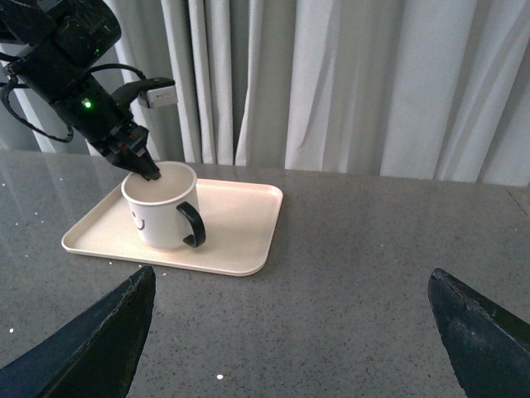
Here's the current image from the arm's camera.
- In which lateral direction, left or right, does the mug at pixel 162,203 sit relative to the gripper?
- Left
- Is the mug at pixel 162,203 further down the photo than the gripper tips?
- No
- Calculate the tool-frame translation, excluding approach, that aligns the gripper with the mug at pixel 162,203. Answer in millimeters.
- 135mm left, 134mm down
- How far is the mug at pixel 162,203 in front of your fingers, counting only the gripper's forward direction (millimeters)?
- 274mm
